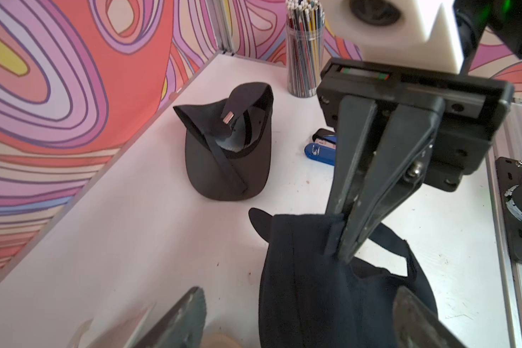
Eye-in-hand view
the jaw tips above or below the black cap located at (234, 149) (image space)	below
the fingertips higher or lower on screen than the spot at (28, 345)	higher
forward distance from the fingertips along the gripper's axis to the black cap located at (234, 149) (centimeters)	39.7
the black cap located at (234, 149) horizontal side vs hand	left
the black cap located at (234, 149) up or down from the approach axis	down
